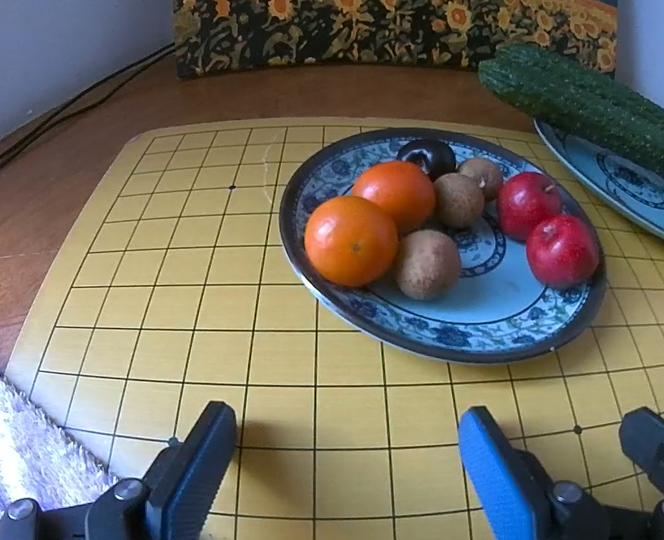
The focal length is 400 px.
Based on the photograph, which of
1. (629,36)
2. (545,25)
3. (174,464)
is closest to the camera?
(174,464)

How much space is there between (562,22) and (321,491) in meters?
0.485

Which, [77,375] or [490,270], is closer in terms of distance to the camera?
[77,375]

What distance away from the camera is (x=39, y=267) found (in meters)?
0.175

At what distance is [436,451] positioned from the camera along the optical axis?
11.4cm

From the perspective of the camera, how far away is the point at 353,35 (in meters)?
0.334

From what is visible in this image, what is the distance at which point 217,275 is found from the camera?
165mm

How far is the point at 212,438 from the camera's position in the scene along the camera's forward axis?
0.096 metres

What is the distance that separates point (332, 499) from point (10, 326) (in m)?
0.171

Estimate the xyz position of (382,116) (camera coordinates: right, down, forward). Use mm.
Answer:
(35, -110, 269)

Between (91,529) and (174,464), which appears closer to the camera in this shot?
(91,529)

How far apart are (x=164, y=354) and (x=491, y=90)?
0.245 m

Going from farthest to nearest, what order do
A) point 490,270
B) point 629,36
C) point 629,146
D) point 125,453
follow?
1. point 629,36
2. point 629,146
3. point 490,270
4. point 125,453

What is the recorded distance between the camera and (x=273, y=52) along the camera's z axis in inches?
13.25

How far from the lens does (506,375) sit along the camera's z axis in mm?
132

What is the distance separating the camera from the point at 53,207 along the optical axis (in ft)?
0.692

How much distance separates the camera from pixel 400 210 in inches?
6.11

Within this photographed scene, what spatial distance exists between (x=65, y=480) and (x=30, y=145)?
336 millimetres

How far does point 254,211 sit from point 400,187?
7.5 cm

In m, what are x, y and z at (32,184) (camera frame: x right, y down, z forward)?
(-0.227, -0.070, 0.235)

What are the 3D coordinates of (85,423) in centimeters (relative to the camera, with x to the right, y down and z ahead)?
(-9.1, 5.4, 11.8)

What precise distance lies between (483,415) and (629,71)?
0.568 metres
